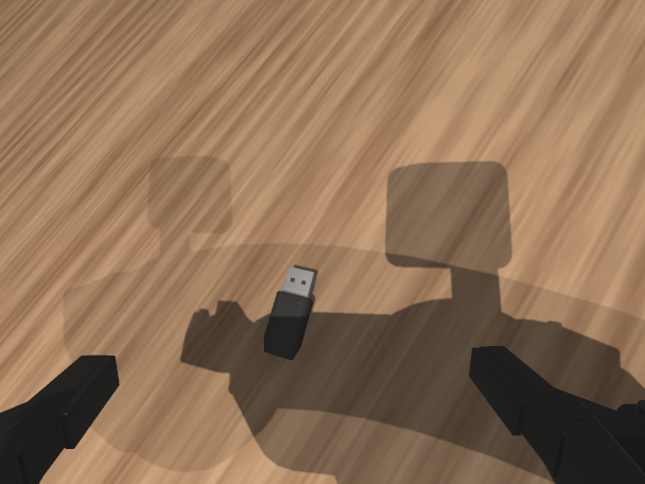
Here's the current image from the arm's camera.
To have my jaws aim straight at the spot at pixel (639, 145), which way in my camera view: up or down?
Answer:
Up.
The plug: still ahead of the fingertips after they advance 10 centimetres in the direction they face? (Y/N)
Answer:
N.
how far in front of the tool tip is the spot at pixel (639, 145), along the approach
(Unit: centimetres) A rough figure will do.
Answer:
Roughly 7 centimetres.
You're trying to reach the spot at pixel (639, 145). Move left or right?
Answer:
Right.
